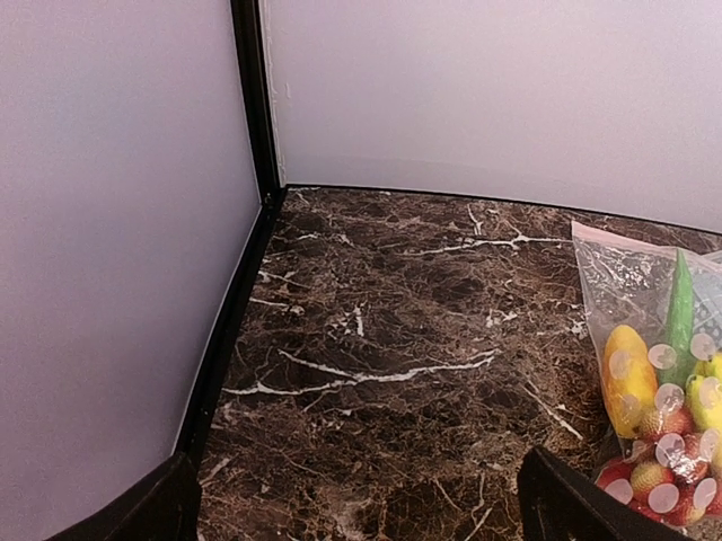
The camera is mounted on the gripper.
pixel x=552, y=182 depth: 57 cm
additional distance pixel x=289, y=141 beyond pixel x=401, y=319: 15 cm
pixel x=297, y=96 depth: 52 cm
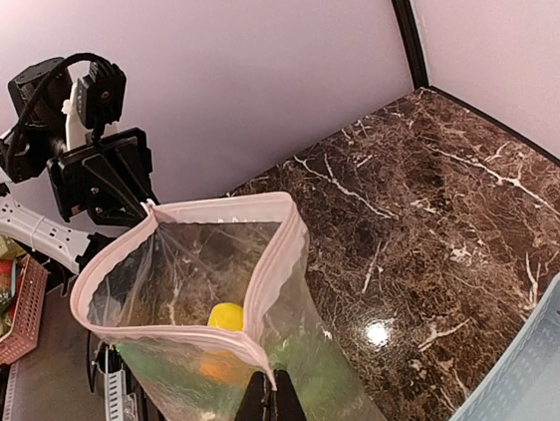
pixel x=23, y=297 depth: 65 cm
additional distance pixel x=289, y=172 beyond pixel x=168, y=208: 44 cm
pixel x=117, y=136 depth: 29 cm
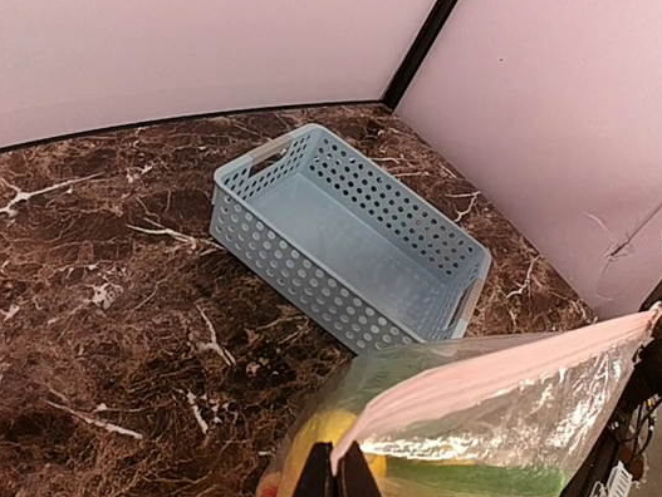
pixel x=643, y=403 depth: 56 cm
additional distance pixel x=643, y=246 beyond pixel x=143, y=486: 40 cm
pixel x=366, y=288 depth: 52 cm
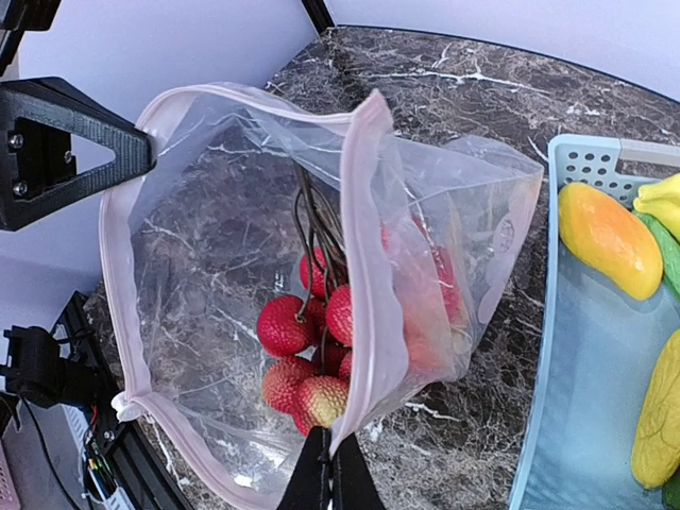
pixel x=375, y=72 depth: 50 cm
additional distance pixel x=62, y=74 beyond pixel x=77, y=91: 26 cm
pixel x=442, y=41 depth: 48 cm
